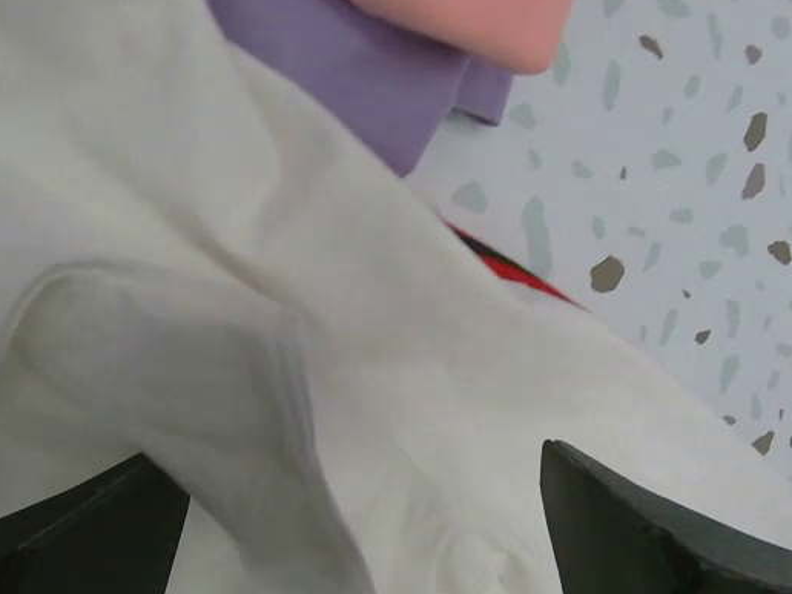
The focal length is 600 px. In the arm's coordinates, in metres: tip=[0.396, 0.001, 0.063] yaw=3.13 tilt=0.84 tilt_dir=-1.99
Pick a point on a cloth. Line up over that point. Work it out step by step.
Cloth: pixel (392, 82)
Spot straight below the gripper: (303, 416)
Error right in the picture ≈ 0.019 m
Error up in the picture ≈ 0.100 m
Picture right, in the arm's axes = (cos(yaw), sin(yaw)) = (cos(3.13), sin(3.13)) = (-1.000, 0.012)
Picture up, in the arm's axes = (-sin(yaw), cos(yaw)) = (-0.012, -1.000)
Move = error right × picture right + error up × picture up = 0.019 × (-1.000, 0.012) + 0.100 × (-0.012, -1.000) = (-0.020, -0.100) m
New position = tip + move = (0.396, 0.001) + (-0.020, -0.100) = (0.376, -0.099) m
Distance to move = √((-0.020)² + (-0.100)²) = 0.102 m
Lined up already (within 0.02 m)? 0.102 ≥ 0.02, so no
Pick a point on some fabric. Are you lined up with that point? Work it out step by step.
Fabric: pixel (166, 157)
Spot straight below the gripper: (303, 416)
Error right in the picture ≈ -0.043 m
Error up in the picture ≈ 0.074 m
Picture right, in the arm's axes = (cos(yaw), sin(yaw)) = (cos(3.13), sin(3.13)) = (-1.000, 0.012)
Picture up, in the arm's axes = (-sin(yaw), cos(yaw)) = (-0.012, -1.000)
Move = error right × picture right + error up × picture up = -0.043 × (-1.000, 0.012) + 0.074 × (-0.012, -1.000) = (0.042, -0.075) m
New position = tip + move = (0.396, 0.001) + (0.042, -0.075) = (0.438, -0.074) m
Distance to move = √(0.042² + (-0.075)²) = 0.086 m
Lined up (within 0.02 m)? 0.086 ≥ 0.02, so no
